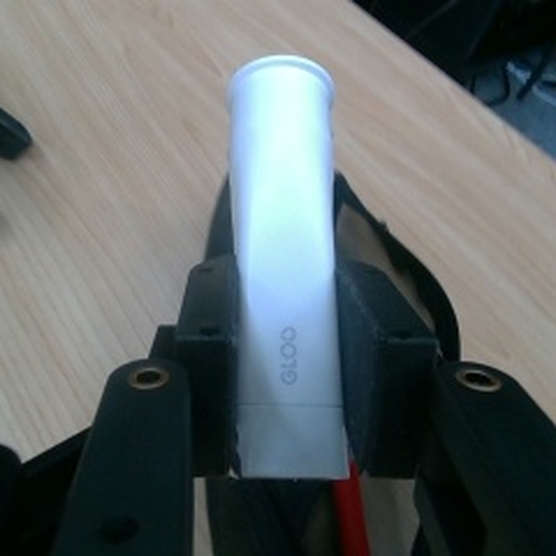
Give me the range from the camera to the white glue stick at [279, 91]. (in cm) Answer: Its depth is about 10.8 cm.
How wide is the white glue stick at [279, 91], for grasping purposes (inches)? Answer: About 0.7 in.
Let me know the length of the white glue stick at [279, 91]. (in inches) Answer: around 3.4 in
